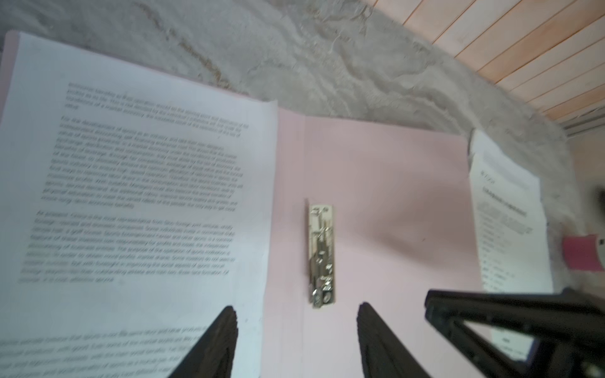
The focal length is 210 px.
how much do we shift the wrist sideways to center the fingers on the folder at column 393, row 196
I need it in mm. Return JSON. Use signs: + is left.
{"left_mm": -133}

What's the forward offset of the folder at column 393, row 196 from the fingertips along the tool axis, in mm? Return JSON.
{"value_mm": 190}

